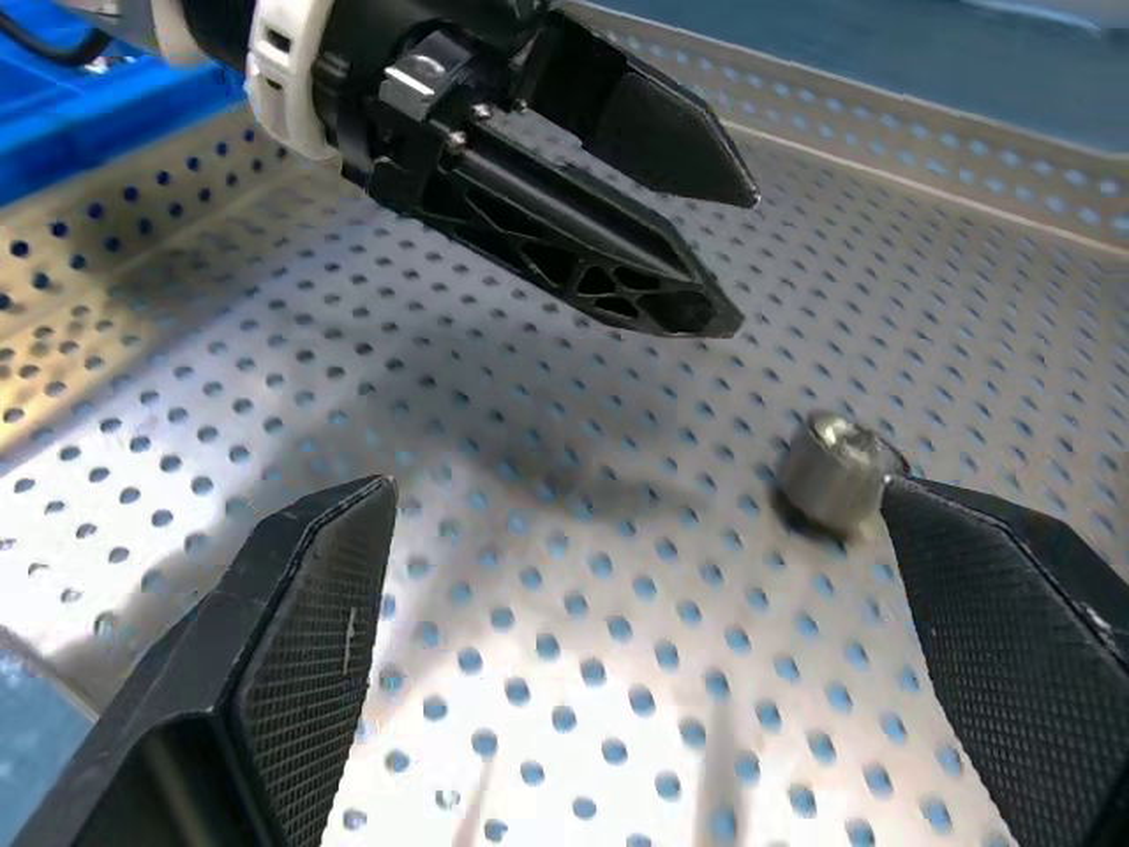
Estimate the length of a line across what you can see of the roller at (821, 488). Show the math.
True size ≈ 3.8 cm
Edges: (794, 522), (870, 429)
Apparent size = √((870 - 794)² + (522 - 429)²) = 120 px
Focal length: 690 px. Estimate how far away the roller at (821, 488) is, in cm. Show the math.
Distance from the camera = focal length × true size / apparent size = 690 × 3.8 / 120 = 21.9 cm
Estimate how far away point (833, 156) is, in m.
0.386
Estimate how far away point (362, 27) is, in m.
0.144
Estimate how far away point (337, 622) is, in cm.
7.7
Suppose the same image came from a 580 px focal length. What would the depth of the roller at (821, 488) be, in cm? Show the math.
Distance from the camera = focal length × true size / apparent size = 580 × 3.8 / 120 = 18.4 cm
